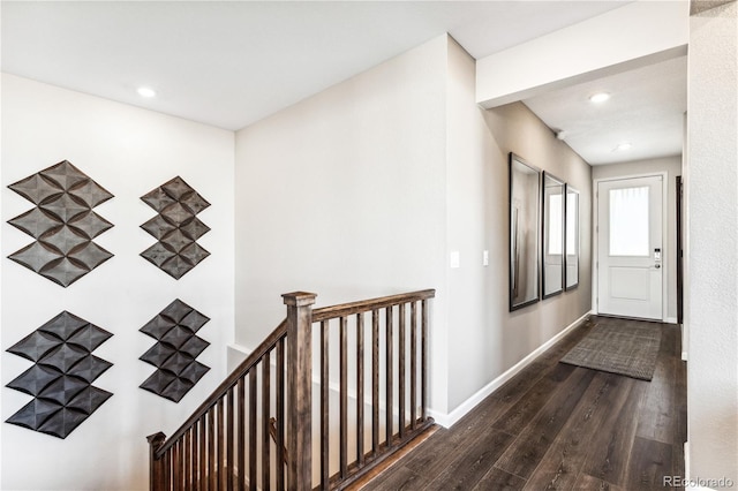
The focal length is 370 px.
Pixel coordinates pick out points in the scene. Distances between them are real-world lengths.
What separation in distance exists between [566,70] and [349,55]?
143 cm

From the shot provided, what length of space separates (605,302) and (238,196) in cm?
564

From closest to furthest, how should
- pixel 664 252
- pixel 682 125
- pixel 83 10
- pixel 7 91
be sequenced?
pixel 83 10, pixel 7 91, pixel 682 125, pixel 664 252

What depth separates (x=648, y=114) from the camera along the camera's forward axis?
3.64 meters

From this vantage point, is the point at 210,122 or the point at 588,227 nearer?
the point at 210,122

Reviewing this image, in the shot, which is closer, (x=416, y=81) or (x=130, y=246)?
(x=416, y=81)

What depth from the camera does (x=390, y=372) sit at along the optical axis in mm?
2223

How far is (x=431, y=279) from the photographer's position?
244 cm

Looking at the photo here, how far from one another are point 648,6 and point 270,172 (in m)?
3.14

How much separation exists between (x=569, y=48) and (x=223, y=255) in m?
3.75

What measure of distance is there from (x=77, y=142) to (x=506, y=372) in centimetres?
419

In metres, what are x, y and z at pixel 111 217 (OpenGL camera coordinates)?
(-2.38, 0.26, -3.40)

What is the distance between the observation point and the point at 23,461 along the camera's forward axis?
9.60 ft

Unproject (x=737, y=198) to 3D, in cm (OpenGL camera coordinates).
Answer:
(154, 20, -154)

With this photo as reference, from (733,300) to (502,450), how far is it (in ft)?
4.38

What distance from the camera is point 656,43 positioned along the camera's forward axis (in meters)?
1.98

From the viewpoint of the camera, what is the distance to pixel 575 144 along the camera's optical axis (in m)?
4.61

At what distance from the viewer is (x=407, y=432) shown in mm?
2242

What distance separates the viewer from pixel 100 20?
2232 mm

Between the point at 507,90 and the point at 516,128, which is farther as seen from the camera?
the point at 516,128

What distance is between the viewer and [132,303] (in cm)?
352

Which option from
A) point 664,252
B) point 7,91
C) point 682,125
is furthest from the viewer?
point 664,252

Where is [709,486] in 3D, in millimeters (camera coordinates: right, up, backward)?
(1475, -1046, -1595)
